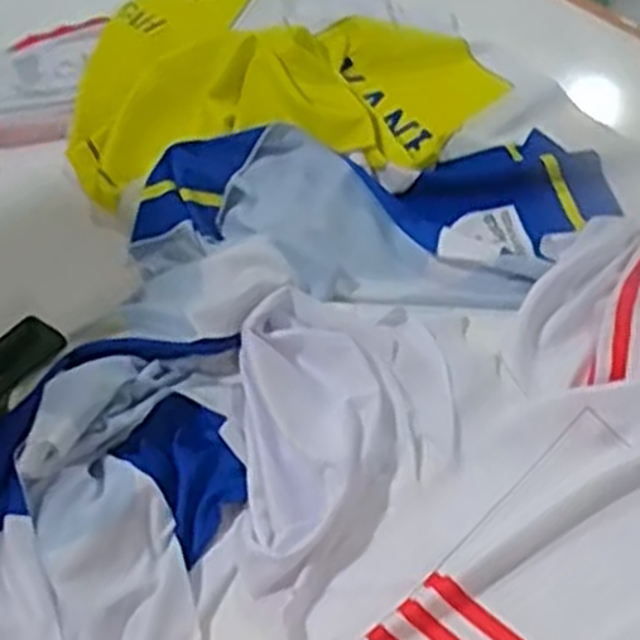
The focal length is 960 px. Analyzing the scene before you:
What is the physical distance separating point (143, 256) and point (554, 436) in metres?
0.36

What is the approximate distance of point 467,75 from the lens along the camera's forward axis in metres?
0.86

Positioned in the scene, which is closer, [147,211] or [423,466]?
[423,466]

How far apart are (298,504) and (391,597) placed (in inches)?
3.38

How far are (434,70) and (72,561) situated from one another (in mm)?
526

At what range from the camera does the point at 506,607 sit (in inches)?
24.33

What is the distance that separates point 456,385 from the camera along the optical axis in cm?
70.3

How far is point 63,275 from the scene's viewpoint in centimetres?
80.2

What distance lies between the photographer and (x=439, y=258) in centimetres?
75.9

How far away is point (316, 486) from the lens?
650mm

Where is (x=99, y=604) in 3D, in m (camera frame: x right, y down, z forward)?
(-0.142, 0.183, 0.630)

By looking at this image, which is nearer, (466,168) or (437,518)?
(437,518)

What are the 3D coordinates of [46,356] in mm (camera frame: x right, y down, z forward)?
(-204, 27, 727)

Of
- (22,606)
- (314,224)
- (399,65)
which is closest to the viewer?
(22,606)

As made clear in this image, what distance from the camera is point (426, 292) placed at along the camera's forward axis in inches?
29.40

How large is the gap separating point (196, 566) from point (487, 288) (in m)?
0.30

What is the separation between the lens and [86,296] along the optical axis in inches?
31.55

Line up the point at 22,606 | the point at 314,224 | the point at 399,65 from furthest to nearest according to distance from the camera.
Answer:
1. the point at 399,65
2. the point at 314,224
3. the point at 22,606

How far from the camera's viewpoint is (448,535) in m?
0.64

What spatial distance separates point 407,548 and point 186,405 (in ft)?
0.62

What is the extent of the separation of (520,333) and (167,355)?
262 mm

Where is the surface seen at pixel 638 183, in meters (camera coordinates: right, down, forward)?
(0.256, -0.110, 0.768)
